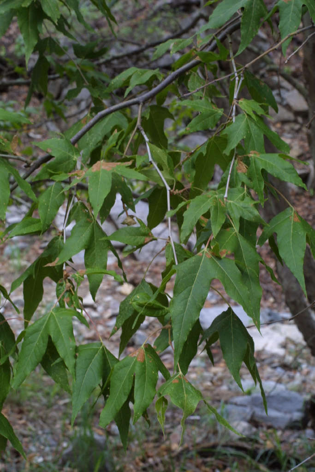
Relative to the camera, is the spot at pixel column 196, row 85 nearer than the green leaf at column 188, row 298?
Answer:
no
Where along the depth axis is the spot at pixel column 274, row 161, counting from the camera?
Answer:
approximately 113.4 cm
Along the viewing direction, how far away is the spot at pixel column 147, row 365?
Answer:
approximately 102.9 cm
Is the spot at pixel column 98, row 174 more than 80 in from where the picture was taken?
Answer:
no
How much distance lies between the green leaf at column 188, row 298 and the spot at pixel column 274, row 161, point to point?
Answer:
approximately 27.8 cm
